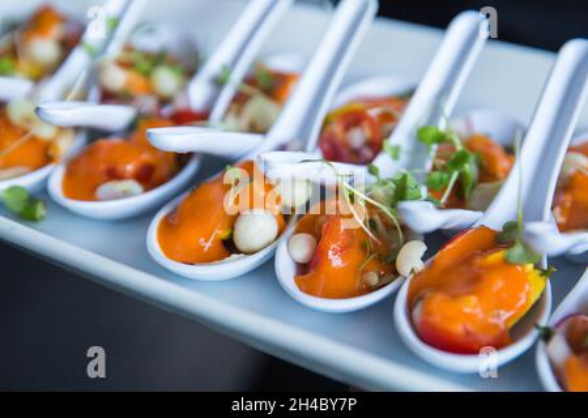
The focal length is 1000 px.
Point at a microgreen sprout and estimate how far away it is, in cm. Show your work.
Position in the image: (452, 166)
Edge pixels: (431, 126), (467, 199)
Size in the image = sqrt((467 - 431)**2 + (199 - 126)**2) = 81 px
Real size ~ 2.7 cm
Depth = focal length * real size / size in the image = 1000 * 2.7 / 81 = 33.3 cm
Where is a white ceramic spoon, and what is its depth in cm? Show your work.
Position in the image: (425, 96)
Edge pixels: (297, 299), (472, 12)
Size in the image = sqrt((472 - 297)**2 + (299 - 12)**2) = 336 px
Real size ~ 12.5 cm
Depth = focal length * real size / size in the image = 1000 * 12.5 / 336 = 37.2 cm
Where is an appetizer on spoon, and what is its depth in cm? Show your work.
Position in the image: (376, 222)
Edge pixels: (309, 306), (468, 13)
Size in the image = sqrt((468 - 309)**2 + (306 - 13)**2) = 333 px
Real size ~ 10.5 cm
Depth = focal length * real size / size in the image = 1000 * 10.5 / 333 = 31.5 cm
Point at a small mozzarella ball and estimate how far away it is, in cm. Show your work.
Position in the image: (118, 190)
Edge pixels: (96, 192), (141, 187)
Size in the image = sqrt((141 - 96)**2 + (192 - 187)**2) = 45 px
Real size ~ 1.6 cm
Depth = focal length * real size / size in the image = 1000 * 1.6 / 45 = 35.6 cm
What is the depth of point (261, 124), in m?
0.381
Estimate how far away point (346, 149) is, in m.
0.368
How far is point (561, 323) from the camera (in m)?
0.290
